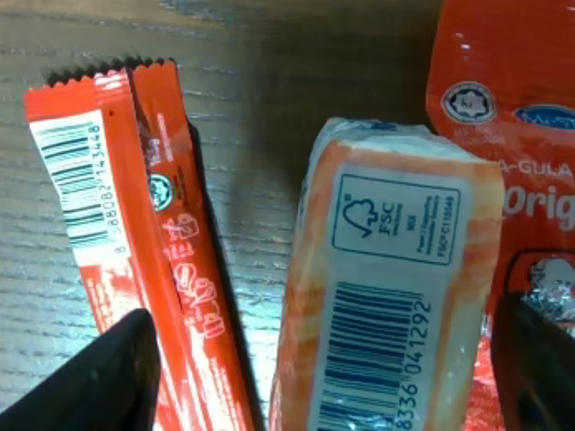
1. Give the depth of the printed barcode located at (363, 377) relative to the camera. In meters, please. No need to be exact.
Approx. 0.08 m
